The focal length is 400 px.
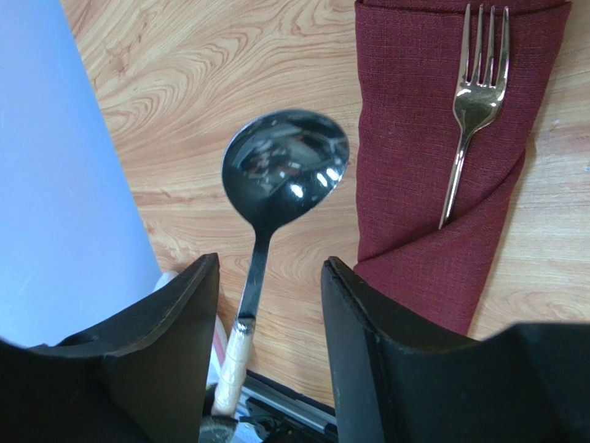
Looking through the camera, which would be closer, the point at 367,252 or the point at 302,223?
the point at 367,252

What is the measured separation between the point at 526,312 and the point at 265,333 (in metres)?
0.300

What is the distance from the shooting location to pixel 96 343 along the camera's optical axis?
0.227ft

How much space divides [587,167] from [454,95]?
2.88 inches

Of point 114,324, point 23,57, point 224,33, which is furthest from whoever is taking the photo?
point 23,57

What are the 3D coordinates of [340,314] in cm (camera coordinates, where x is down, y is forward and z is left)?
(2.5, 10.9, -1.2)

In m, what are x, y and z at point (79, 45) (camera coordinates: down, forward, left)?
(-0.246, 0.529, 0.300)

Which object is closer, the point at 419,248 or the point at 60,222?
the point at 419,248

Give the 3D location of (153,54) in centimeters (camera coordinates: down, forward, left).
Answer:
(-18.1, 41.8, 15.4)

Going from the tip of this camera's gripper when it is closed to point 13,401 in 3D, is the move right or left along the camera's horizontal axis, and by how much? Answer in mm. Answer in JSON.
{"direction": "left", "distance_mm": 18}

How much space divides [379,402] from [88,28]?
583mm

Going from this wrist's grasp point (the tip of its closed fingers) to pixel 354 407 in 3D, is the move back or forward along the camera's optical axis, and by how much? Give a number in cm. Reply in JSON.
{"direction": "back", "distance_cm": 5.6}

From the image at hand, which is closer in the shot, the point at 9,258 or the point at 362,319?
the point at 362,319

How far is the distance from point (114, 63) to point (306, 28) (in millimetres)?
314

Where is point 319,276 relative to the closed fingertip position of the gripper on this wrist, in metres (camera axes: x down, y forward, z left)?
(0.035, 0.223, -0.032)

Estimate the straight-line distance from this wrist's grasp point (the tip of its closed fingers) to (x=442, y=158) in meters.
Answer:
0.133

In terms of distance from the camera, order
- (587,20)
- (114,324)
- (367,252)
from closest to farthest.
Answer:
(114,324)
(587,20)
(367,252)

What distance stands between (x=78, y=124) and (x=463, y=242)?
568 mm

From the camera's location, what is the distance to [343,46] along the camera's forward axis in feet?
0.873

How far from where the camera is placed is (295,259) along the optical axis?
385 millimetres

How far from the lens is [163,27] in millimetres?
389

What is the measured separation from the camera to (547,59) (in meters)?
0.185

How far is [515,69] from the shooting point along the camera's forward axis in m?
0.191

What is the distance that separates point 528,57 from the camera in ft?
0.610

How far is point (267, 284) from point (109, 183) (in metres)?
0.346

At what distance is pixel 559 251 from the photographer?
0.744 feet

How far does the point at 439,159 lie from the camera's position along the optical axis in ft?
0.753
